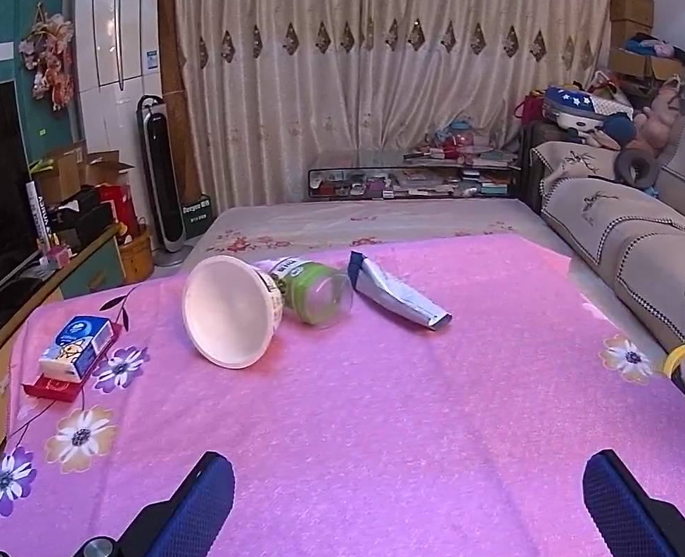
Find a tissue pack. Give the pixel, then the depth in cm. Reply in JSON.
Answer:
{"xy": [77, 348], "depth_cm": 35.0}

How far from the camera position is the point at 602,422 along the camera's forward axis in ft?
0.867

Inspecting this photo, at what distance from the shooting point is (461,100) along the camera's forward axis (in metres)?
2.607

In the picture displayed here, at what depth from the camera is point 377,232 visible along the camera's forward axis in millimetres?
2022

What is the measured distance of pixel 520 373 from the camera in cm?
32.2

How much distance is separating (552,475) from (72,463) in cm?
34.6

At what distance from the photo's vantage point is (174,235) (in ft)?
7.866

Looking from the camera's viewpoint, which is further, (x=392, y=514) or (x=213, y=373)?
(x=213, y=373)

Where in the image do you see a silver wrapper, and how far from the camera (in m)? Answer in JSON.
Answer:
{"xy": [401, 295], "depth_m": 0.396}

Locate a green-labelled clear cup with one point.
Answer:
[316, 293]

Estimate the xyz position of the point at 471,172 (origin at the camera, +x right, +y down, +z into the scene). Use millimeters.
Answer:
(758, -656, 2492)

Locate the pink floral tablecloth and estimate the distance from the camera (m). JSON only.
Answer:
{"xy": [380, 411], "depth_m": 0.297}

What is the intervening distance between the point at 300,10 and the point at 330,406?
2.753m

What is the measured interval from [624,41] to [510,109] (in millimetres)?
959

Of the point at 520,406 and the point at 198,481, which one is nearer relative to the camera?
the point at 198,481

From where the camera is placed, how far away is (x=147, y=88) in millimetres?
2170

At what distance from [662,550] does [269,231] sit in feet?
7.118

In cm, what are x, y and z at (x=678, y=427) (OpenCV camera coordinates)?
(25.7, 10.8, 24.5)

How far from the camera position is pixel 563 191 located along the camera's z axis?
1.814 metres

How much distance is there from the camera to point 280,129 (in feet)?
8.876

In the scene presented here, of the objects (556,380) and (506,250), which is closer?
(556,380)

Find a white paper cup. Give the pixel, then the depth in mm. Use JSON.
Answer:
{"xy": [231, 311], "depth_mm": 350}
